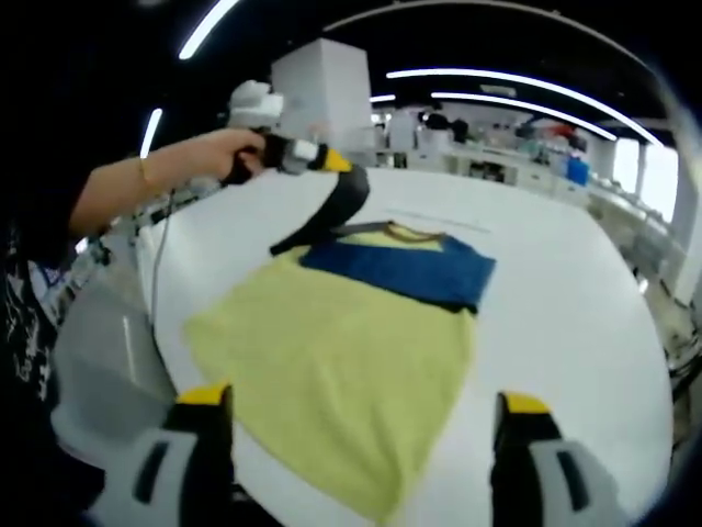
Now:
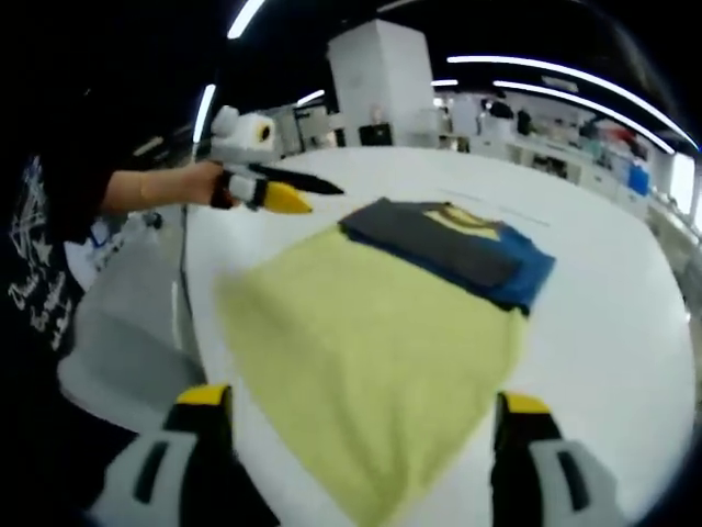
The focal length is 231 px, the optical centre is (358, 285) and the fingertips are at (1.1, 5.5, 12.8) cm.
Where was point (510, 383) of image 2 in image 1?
[471, 377]
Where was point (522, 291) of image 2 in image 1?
[468, 293]
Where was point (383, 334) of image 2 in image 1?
[347, 347]
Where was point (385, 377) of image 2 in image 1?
[357, 384]
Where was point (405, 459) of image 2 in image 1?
[394, 451]
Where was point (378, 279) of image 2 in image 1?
[334, 300]
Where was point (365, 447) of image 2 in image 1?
[355, 446]
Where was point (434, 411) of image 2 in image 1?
[409, 408]
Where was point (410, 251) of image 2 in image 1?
[360, 271]
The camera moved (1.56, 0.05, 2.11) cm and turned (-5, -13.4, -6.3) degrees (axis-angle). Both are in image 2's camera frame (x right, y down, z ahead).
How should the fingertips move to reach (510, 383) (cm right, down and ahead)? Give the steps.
Same point in image 1: (471, 377)
Lens distortion: too large to triangulate
Estimated depth ≈ 15.5 cm
Right of the camera ≈ 13.1 cm
Down from the camera ≈ 8.5 cm
Offset = (right, down, depth) − fingertips = (13.1, 8.5, 15.5) − (1.1, 5.5, 12.8) = (12.0, 3.0, 2.7) cm
Would closing now pinch that exact spot? no
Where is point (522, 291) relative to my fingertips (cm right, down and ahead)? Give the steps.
Same point in image 1: (468, 293)
Lens distortion: too large to triangulate
Estimated depth ≈ 21.7 cm
Right of the camera ≈ 18.7 cm
Down from the camera ≈ 0.7 cm
Offset = (right, down, depth) − fingertips = (18.7, 0.7, 21.7) − (1.1, 5.5, 12.8) = (17.6, -4.8, 8.9) cm
Would closing now pinch that exact spot? no
